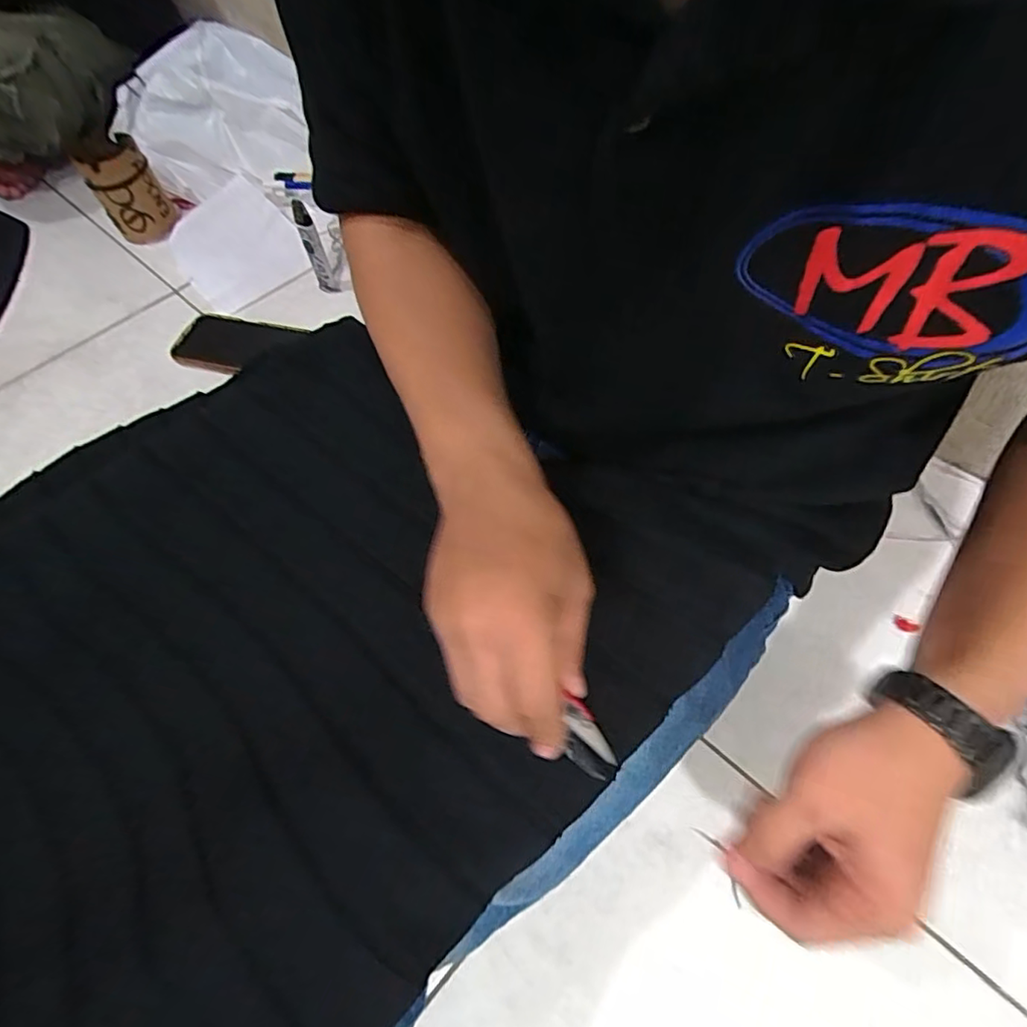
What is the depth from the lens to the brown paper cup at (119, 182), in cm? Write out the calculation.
Opposite edges: (91, 136), (164, 240)
Real size parallel to the image plane: about 17.6 cm
Size in pixels = sqrt((164 - 91)^2 + (240 - 136)^2) = 127 px
Focal length: about 560 px
Depth = focal length * real size / size in pixels = 560 * 17.6 / 127 = 77.6 cm
